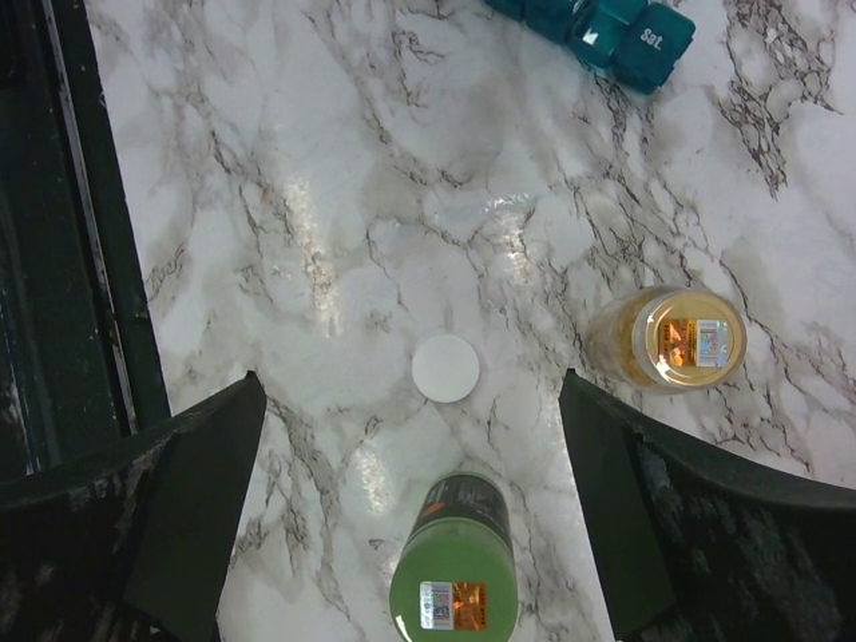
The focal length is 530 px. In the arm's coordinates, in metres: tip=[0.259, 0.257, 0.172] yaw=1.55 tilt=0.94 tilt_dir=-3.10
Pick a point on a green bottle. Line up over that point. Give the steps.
Green bottle: pixel (452, 591)
Where the gripper would land: (445, 375)
Error right in the image ≈ 0.008 m
Error up in the image ≈ -0.078 m
Image right, in the arm's axes = (cos(yaw), sin(yaw)) = (cos(1.55), sin(1.55)) = (0.021, 1.000)
Image up, in the arm's axes = (-sin(yaw), cos(yaw)) = (-1.000, 0.021)
Move = error right × image right + error up × image up = 0.008 × (0.021, 1.000) + (-0.078) × (-1.000, 0.021) = (0.078, 0.006) m
Goal = tip + move = (0.259, 0.257) + (0.078, 0.006) = (0.337, 0.263) m
Distance to move = √(0.078² + 0.006²) = 0.078 m
Already lined up (within 0.02 m)? 0.078 ≥ 0.02, so no
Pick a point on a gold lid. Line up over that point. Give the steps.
Gold lid: pixel (693, 328)
Where the gripper would land: (445, 375)
Error right in the image ≈ 0.102 m
Error up in the image ≈ 0.020 m
Image right, in the arm's axes = (cos(yaw), sin(yaw)) = (cos(1.55), sin(1.55)) = (0.021, 1.000)
Image up, in the arm's axes = (-sin(yaw), cos(yaw)) = (-1.000, 0.021)
Move = error right × image right + error up × image up = 0.102 × (0.021, 1.000) + 0.020 × (-1.000, 0.021) = (-0.018, 0.102) m
Goal = tip + move = (0.259, 0.257) + (-0.018, 0.102) = (0.241, 0.359) m
Distance to move = √((-0.018)² + 0.102²) = 0.104 m
Already lined up (within 0.02 m)? 0.104 ≥ 0.02, so no
